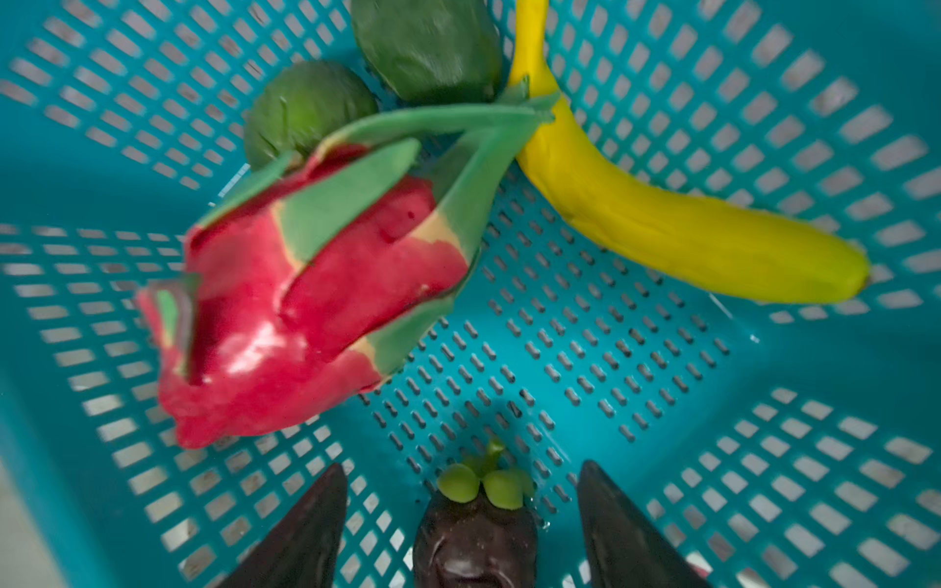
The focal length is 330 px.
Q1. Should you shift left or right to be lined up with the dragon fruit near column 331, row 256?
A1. Left.

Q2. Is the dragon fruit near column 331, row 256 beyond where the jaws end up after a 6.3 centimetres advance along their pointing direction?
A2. No.

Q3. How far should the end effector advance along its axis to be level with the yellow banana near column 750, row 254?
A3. 0.046 metres.

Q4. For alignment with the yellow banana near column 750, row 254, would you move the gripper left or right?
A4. Right.

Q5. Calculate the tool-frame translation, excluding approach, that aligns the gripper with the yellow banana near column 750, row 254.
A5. Right by 0.103 metres; up by 0.046 metres.

